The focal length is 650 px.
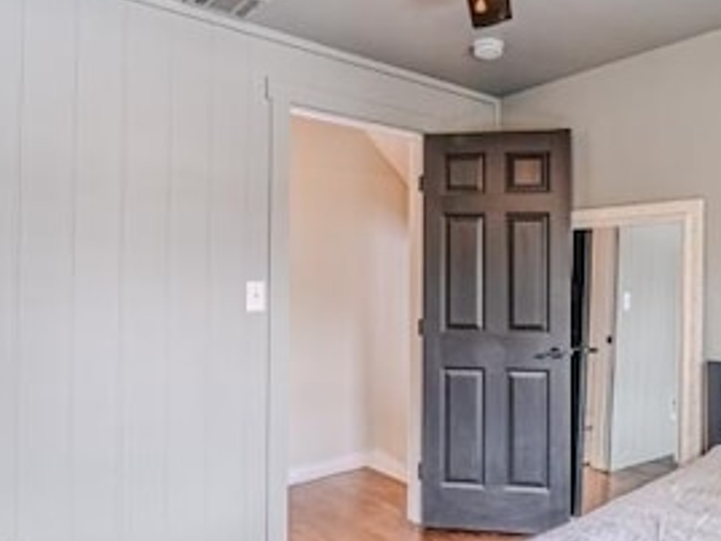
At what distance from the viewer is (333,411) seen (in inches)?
174

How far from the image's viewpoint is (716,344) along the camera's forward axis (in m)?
2.60

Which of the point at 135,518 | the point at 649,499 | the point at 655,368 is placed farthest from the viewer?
the point at 655,368

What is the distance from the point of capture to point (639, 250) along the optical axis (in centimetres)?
317

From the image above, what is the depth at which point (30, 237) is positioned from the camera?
2.43 metres

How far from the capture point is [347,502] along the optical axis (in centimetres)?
384

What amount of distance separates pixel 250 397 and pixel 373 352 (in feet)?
5.49

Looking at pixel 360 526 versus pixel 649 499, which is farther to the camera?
pixel 360 526

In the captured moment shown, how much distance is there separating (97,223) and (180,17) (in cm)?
89

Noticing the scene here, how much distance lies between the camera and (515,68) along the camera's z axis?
3256mm

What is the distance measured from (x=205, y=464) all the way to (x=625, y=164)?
92.8 inches

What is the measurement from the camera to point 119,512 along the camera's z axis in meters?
2.58

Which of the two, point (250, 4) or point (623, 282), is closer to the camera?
point (250, 4)

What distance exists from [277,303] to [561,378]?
1.44 meters

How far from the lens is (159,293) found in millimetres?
2666

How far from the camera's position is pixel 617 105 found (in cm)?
309

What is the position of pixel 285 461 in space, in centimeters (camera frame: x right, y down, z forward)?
(-30, 85, 298)

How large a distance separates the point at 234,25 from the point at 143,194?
815 mm

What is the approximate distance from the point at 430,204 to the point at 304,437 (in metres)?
1.83

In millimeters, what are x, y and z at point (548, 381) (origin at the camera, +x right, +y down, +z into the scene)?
(978, 563, 3171)

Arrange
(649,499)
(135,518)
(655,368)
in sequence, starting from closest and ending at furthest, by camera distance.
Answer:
(649,499)
(135,518)
(655,368)

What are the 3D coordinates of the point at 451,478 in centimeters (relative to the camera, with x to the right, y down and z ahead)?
(50, 107, 331)
